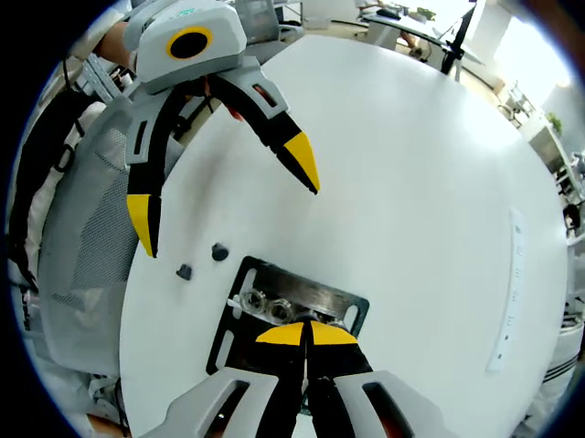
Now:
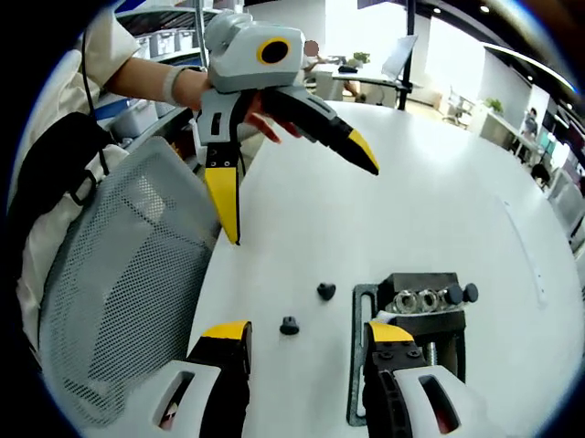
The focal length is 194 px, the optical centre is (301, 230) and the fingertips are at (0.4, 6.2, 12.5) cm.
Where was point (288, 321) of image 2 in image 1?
[183, 269]
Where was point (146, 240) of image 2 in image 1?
[113, 182]
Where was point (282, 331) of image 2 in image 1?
[178, 275]
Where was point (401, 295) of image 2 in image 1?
[254, 294]
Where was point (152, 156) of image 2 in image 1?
[117, 112]
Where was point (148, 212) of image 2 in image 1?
[116, 158]
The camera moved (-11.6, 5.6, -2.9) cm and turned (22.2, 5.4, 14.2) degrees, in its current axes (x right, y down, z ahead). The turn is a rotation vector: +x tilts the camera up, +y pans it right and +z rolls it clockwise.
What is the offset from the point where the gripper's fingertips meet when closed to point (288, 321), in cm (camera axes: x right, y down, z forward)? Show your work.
Match in image 1: (183, 269)
Lens distortion: too large to triangulate
Depth by eye ≈ 17.1 cm
Right of the camera ≈ -1.2 cm
Down from the camera ≈ 8.7 cm
Offset = (right, down, depth) − fingertips = (-1.2, 8.7, 17.1) − (0.4, 6.2, 12.5) = (-1.6, 2.5, 4.6) cm
Between the fingers? no
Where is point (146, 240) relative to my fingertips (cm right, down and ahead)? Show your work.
Match in image 1: (113, 182)
Lens distortion: too large to triangulate
Depth by eye ≈ 18.7 cm
Right of the camera ≈ -19.4 cm
Down from the camera ≈ 1.2 cm
Offset = (right, down, depth) − fingertips = (-19.4, 1.2, 18.7) − (0.4, 6.2, 12.5) = (-19.8, -5.0, 6.2) cm
Between the fingers? no
